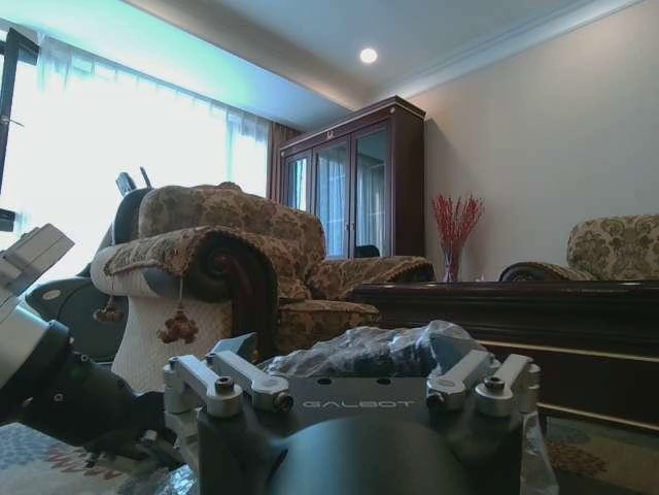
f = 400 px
Operator: Looking at this photo, what's the depth of the spot at 632,322?
a) 3.2 feet
b) 1.9 feet
c) 5.4 feet
Robot: b)
Operator: Please report the distance between the lens and the spot at 265,109.
a) 13.4 feet
b) 3.1 feet
c) 5.1 feet
d) 8.2 feet
Robot: a)
Operator: Estimate the camera's range to the spot at 279,211.
a) 4.0 feet
b) 6.9 feet
c) 2.3 feet
Robot: b)
Operator: nearer the camera? the spot at 557,131 or the spot at 284,255
a) the spot at 284,255
b) the spot at 557,131
Robot: a)
Operator: Can you estimate how far the spot at 614,104 is from the spot at 279,211?
a) 3.9 feet
b) 7.2 feet
c) 13.3 feet
d) 2.1 feet
Robot: b)
Operator: Need to know how much deeper the spot at 42,171 is than the spot at 614,104.
a) 1.6 feet
b) 2.8 feet
c) 0.9 feet
Robot: a)
